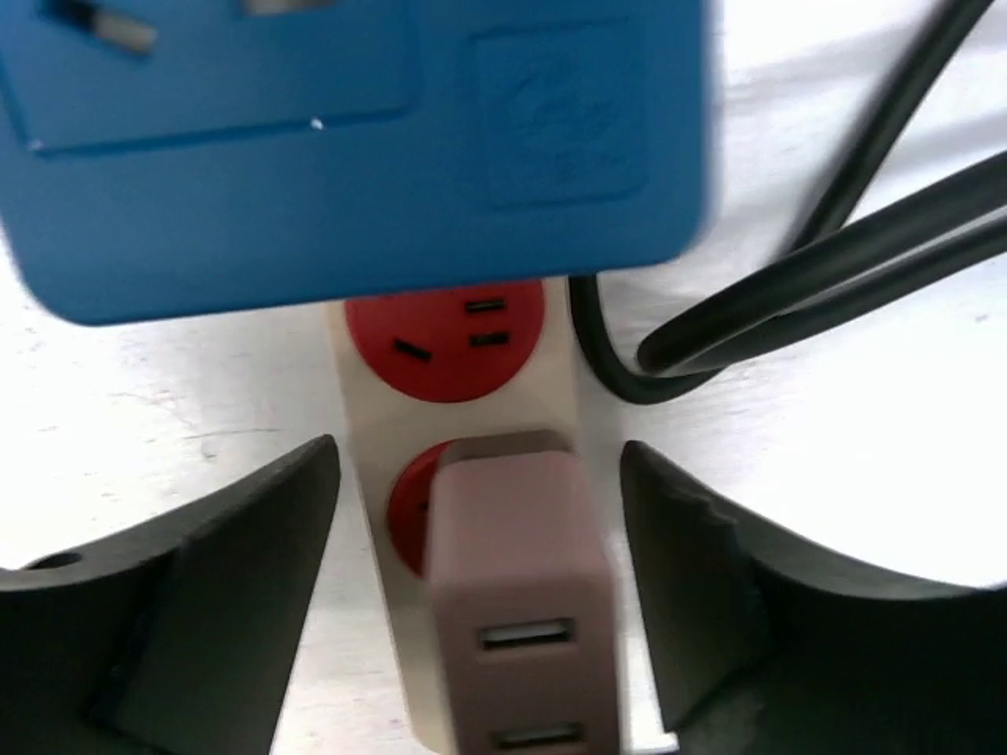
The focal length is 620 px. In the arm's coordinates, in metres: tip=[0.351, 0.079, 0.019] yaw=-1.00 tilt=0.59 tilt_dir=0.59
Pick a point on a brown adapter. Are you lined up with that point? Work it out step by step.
Brown adapter: pixel (520, 570)
Going straight down, the gripper lands at: (477, 455)
Error right in the image ≈ 0.010 m
Error up in the image ≈ 0.014 m, after correcting for the viewing angle (in raw pixels, the point is below the landing spot)
Image right, in the arm's axes = (cos(yaw), sin(yaw)) = (cos(-1.00), sin(-1.00)) = (0.540, -0.841)
Image up, in the arm's axes = (-sin(yaw), cos(yaw)) = (0.841, 0.540)
Move = error right * image right + error up * image up = 0.010 * (0.540, -0.841) + 0.014 * (0.841, 0.540) = (0.017, -0.001) m
Target = tip + move = (0.351, 0.079) + (0.017, -0.001) = (0.368, 0.078) m
Distance to move = sqrt(0.017^2 + (-0.001)^2) = 0.017 m
Lined up (within 0.02 m)? 0.017 < 0.02, so yes
